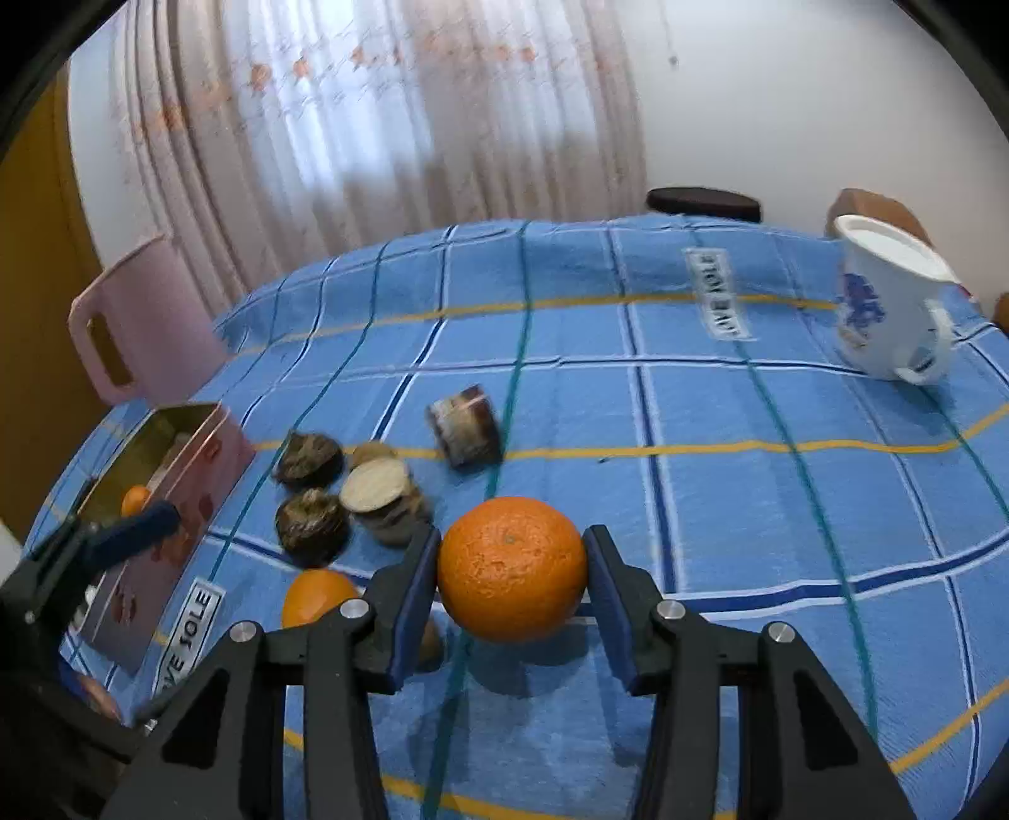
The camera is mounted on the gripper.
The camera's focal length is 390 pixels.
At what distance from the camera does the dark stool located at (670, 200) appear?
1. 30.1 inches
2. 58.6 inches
2.
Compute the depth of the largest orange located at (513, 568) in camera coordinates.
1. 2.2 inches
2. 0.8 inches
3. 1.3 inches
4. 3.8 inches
4.
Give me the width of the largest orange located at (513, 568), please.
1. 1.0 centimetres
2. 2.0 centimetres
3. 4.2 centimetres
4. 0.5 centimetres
3.
